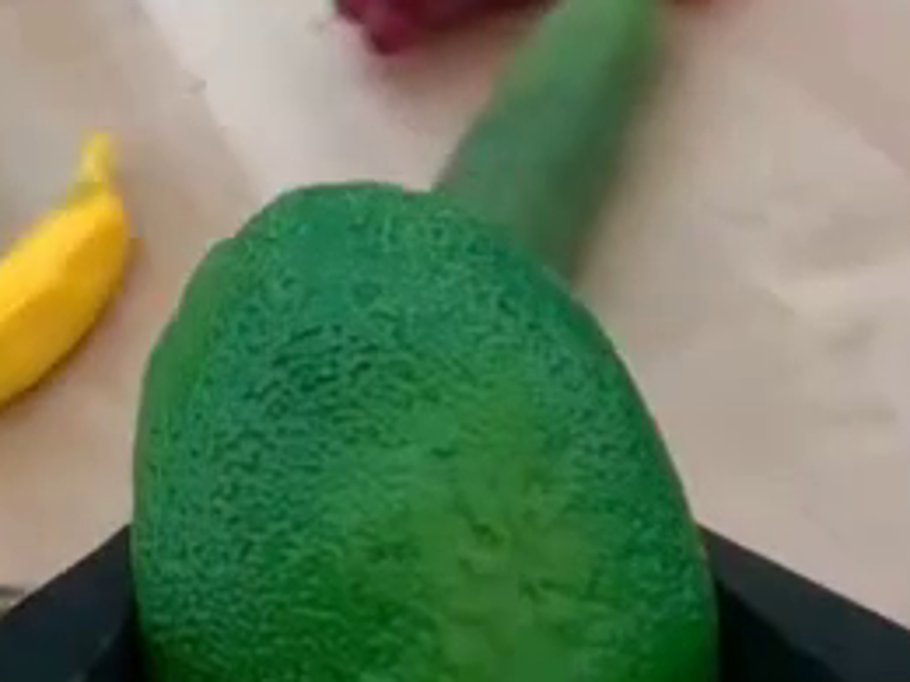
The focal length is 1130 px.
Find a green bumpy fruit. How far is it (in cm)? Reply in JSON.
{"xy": [418, 592], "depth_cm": 7.6}
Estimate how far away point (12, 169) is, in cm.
42.9
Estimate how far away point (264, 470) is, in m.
0.080
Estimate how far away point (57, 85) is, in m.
0.448
